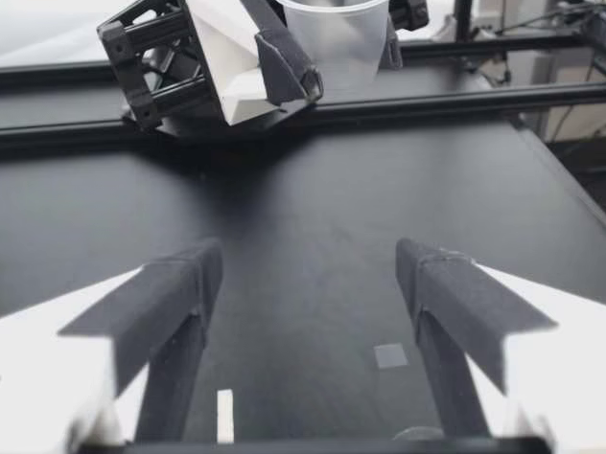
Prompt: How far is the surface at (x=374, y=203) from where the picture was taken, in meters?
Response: 0.513 m.

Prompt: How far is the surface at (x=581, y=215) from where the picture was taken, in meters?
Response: 0.488 m.

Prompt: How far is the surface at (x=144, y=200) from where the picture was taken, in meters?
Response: 0.530 m.

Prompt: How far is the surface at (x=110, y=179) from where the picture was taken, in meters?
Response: 0.560 m.

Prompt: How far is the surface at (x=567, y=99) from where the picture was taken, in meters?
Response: 0.633 m.

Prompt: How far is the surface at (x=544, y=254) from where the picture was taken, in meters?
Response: 0.453 m.

